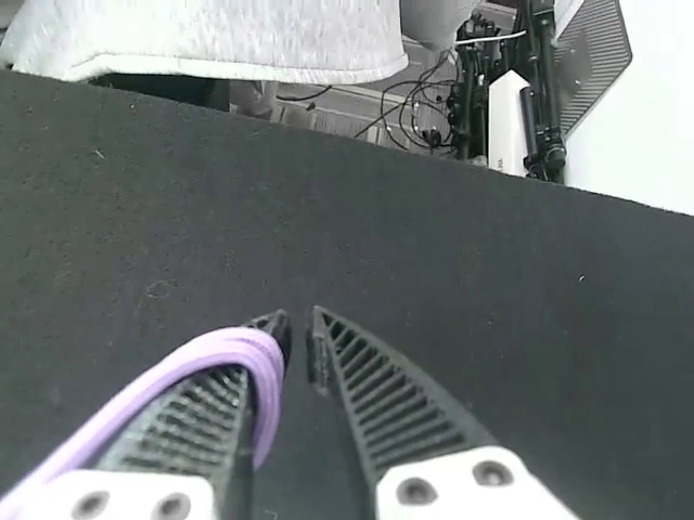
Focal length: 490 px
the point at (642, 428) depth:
20 cm.
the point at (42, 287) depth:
19 cm.
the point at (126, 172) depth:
21 cm.
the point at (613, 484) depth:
19 cm.
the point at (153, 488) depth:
7 cm.
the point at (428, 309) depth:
21 cm.
